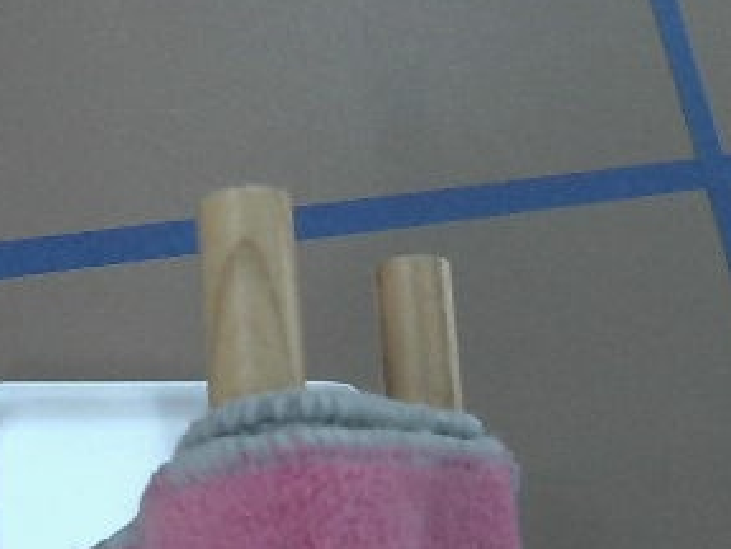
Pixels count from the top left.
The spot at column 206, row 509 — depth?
113 mm
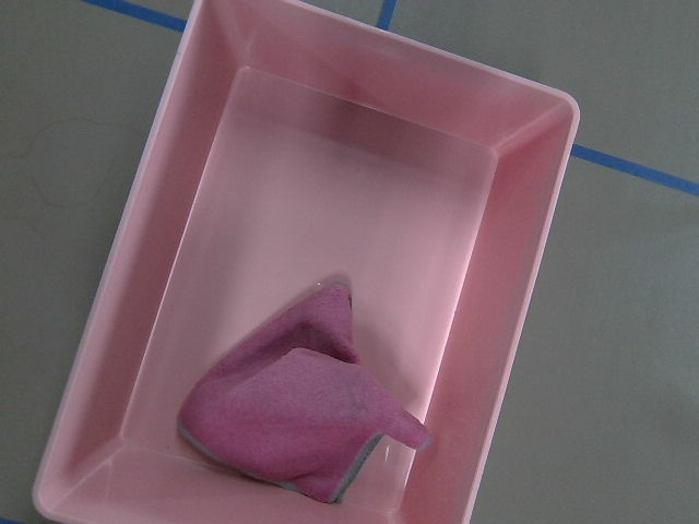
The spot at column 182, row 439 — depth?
384 mm
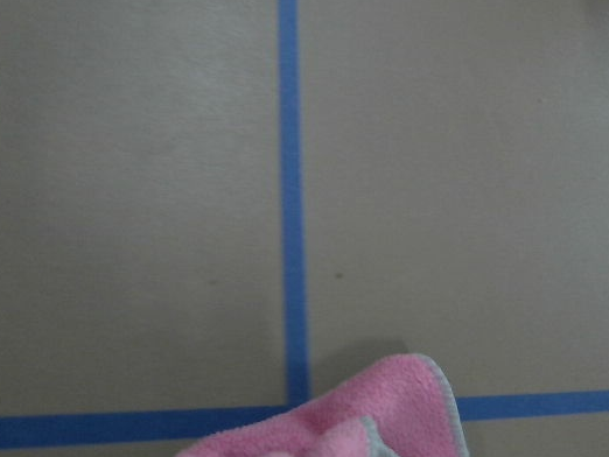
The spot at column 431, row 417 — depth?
204 mm
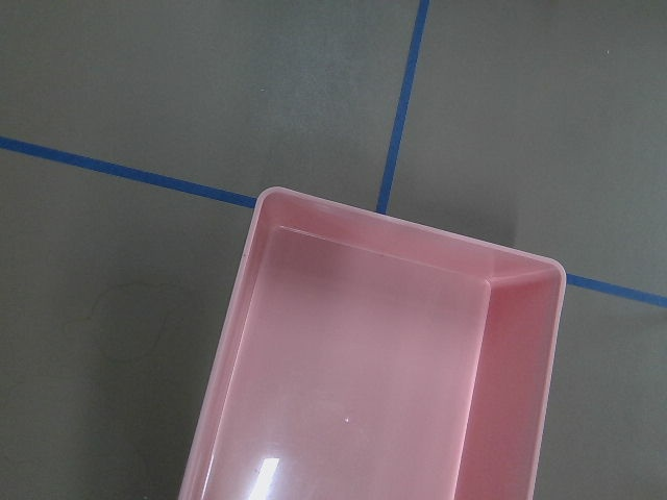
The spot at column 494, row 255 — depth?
390 mm
